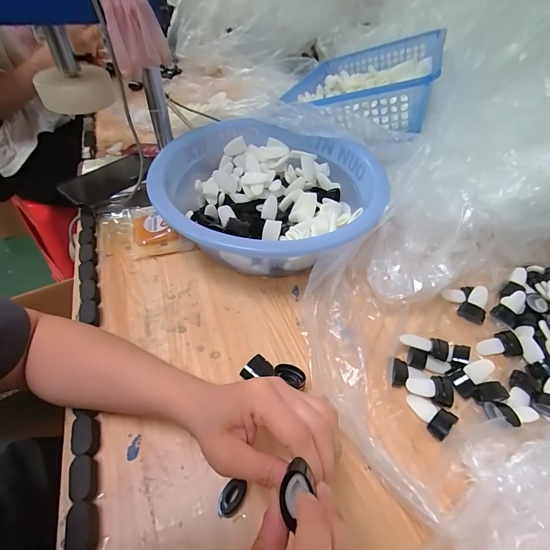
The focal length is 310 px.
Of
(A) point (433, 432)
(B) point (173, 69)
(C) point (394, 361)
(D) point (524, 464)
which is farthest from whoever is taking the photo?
(B) point (173, 69)

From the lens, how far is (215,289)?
1.491 feet

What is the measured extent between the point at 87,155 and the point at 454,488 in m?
0.813

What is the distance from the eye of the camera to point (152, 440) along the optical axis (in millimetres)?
322

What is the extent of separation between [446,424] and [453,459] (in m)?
0.034

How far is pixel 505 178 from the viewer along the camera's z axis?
0.494m

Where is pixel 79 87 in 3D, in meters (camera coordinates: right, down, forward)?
(-0.271, -0.260, 0.432)

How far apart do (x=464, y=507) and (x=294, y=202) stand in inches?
17.46

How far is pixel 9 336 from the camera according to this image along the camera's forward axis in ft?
0.927

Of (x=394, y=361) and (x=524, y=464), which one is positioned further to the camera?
(x=394, y=361)

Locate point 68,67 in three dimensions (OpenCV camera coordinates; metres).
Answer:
(-0.285, -0.286, 0.432)

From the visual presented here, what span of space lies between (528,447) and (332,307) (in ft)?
0.755

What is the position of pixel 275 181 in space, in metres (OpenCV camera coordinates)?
(0.000, -0.169, 0.565)

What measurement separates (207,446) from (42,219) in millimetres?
932

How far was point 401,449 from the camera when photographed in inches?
12.73

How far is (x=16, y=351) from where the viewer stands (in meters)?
0.285

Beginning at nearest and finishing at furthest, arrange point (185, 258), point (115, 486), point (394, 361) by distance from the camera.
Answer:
point (115, 486) < point (394, 361) < point (185, 258)

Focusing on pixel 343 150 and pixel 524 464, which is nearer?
pixel 524 464

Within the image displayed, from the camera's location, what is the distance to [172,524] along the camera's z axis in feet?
0.902

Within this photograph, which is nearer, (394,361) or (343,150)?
(394,361)

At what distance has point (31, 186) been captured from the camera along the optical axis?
809 millimetres

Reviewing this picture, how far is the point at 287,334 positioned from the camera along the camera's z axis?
40.9 centimetres

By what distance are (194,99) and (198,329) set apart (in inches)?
29.57
